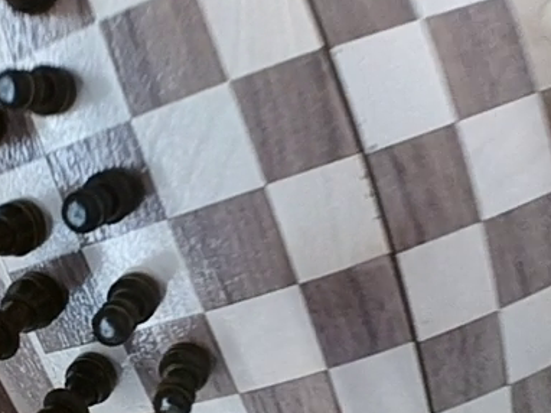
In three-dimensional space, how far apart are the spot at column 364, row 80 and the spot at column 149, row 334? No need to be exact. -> 99 millimetres
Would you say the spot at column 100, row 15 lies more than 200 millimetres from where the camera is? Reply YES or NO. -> NO
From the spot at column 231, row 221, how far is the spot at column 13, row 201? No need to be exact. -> 68 millimetres
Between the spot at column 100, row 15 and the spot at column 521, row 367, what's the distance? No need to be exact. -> 176 millimetres
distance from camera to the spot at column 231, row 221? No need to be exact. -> 139 millimetres
